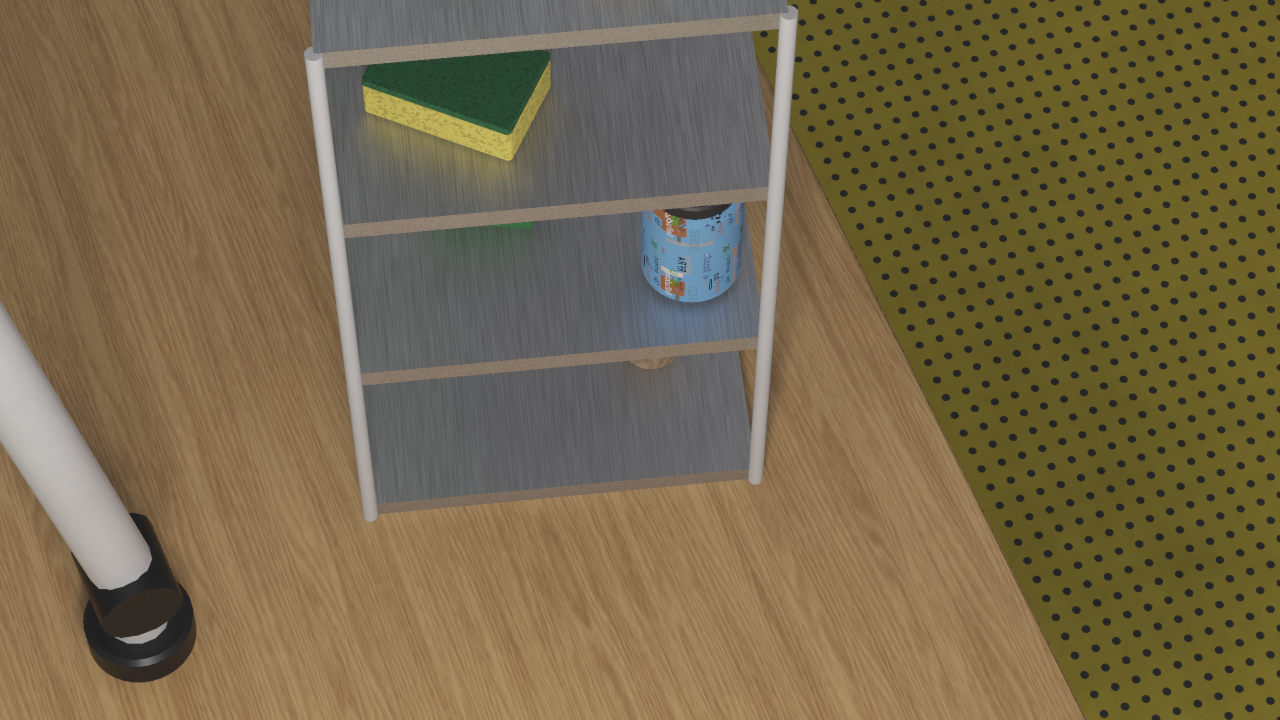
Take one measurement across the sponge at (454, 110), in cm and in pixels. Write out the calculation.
Actual size ~ 11.1 cm
Edge pixels: (383, 116), (541, 103)
Size in pixels = sqrt((541 - 383)**2 + (116 - 103)**2) = 159 px
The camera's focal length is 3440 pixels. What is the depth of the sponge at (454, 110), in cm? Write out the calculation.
Depth = focal length * actual size / size in pixels = 3440 * 11.1 / 159 = 240.2 cm
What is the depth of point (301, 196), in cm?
286.4
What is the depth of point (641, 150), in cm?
239.0
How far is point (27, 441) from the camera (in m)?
2.314
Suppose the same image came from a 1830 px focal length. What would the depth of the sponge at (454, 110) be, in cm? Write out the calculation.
Depth = focal length * actual size / size in pixels = 1830 * 11.1 / 159 = 127.8 cm
